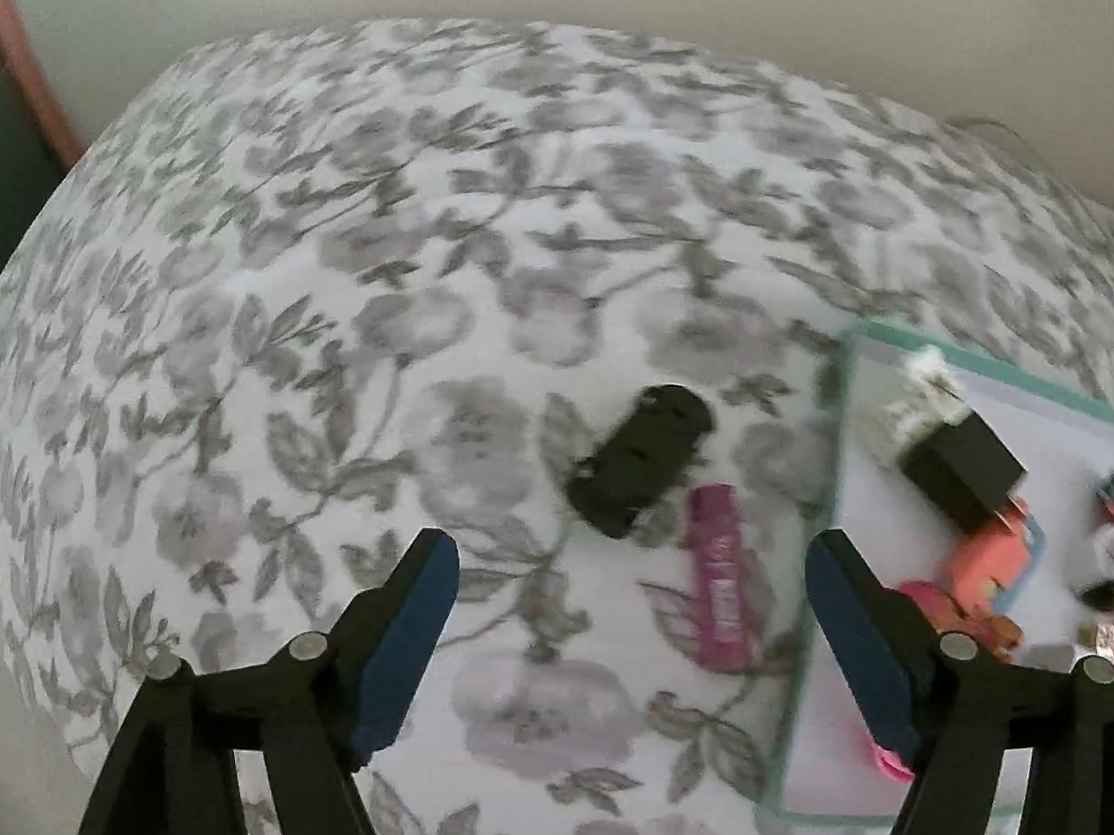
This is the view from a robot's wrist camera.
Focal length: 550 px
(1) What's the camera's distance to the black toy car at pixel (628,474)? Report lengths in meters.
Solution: 0.219 m
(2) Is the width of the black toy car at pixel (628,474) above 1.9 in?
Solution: no
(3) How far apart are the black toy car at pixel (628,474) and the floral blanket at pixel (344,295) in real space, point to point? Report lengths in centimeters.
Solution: 19.9 cm
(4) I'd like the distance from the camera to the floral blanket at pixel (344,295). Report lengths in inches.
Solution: 11.1 in
